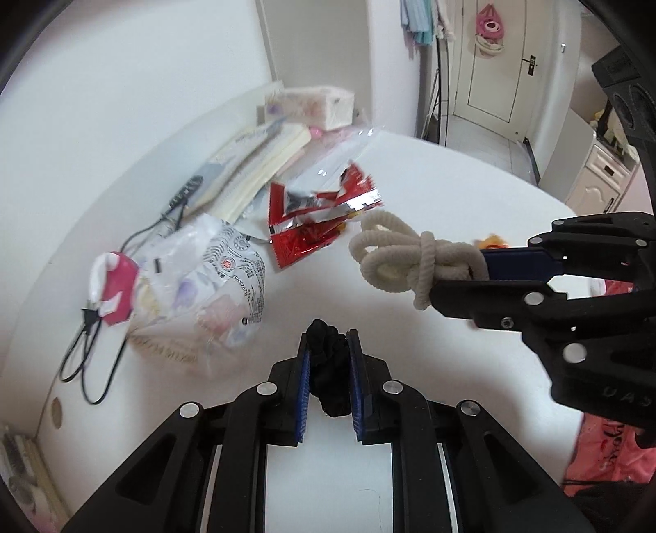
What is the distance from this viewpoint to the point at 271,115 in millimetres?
350

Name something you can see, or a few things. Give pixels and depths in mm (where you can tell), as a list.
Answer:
- white printed bag (213, 279): 169 mm
- pink bag (606, 451)
- white table (431, 197): 283 mm
- clear plastic sleeve (349, 151)
- tissue pack (311, 102): 306 mm
- small black knotted wad (328, 369): 107 mm

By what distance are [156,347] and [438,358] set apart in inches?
8.30

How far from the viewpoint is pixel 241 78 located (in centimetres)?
31.7

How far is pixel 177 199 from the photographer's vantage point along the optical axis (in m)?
0.304

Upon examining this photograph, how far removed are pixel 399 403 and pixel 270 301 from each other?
17.4 cm

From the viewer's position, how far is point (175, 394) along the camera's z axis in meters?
0.184

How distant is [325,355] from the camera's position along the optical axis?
0.109 metres

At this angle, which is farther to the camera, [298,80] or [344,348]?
[298,80]

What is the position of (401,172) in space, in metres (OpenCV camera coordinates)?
(0.104, -0.152, 0.314)

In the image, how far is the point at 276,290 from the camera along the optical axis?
0.761 ft

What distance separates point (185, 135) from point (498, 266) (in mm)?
406

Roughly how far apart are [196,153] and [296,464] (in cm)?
41.3

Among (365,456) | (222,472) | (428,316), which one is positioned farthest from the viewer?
(428,316)

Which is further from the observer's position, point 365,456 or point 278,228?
point 278,228

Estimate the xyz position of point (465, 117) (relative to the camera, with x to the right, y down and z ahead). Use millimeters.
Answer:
(1562, -1840, 2045)

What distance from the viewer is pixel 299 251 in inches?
9.43

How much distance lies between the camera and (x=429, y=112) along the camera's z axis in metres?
1.222
